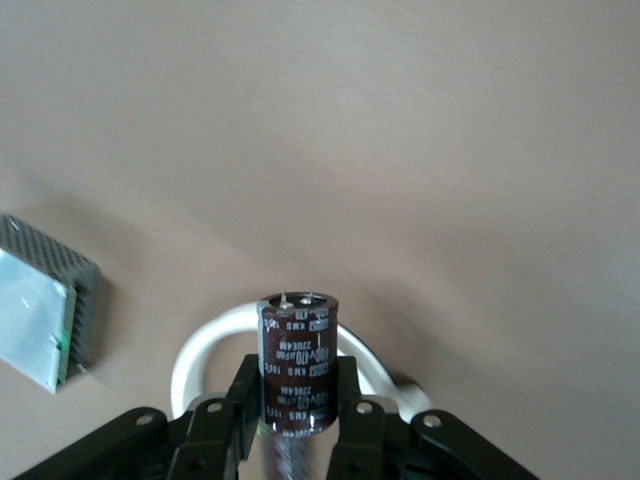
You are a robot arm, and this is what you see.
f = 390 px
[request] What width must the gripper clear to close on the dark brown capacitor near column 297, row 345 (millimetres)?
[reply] 29 millimetres
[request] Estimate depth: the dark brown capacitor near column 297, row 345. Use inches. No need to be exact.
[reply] 5 inches
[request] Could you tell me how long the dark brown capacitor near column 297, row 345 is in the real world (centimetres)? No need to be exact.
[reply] 5 centimetres
